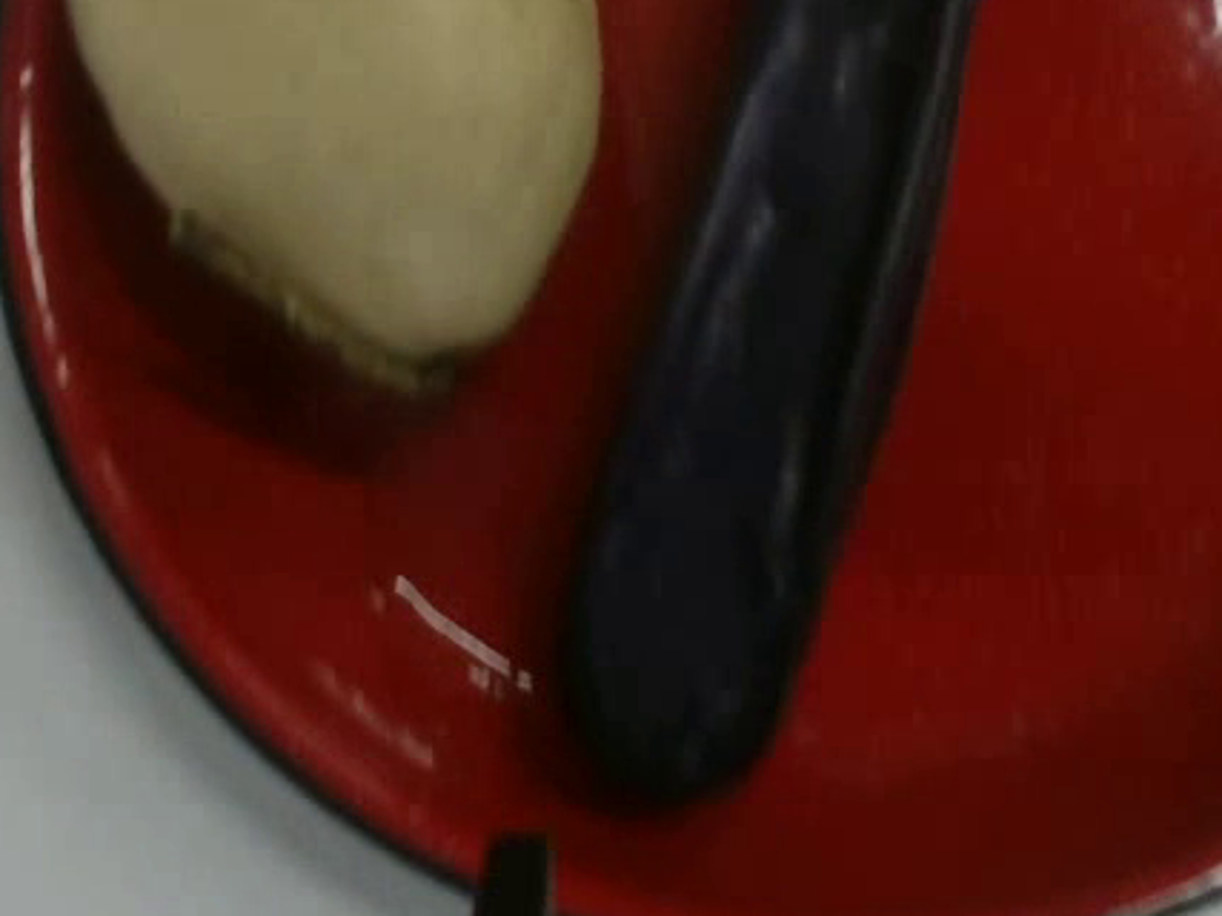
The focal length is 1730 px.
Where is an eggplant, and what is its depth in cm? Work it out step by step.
Pixel: (768, 376)
Endpoints: (665, 296), (900, 369)
Size in pixels = sqrt((900 - 665)^2 + (369 - 296)^2) = 246 px
Actual size: about 3.5 cm
Depth = focal length * actual size / size in pixels = 1730 * 3.5 / 246 = 24.6 cm
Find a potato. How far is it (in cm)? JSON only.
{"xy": [339, 104], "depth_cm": 22.6}
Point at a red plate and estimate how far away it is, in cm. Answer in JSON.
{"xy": [1100, 751], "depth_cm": 26.4}
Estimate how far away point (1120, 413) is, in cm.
26.7
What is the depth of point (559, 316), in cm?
27.6
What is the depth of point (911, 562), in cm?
27.1
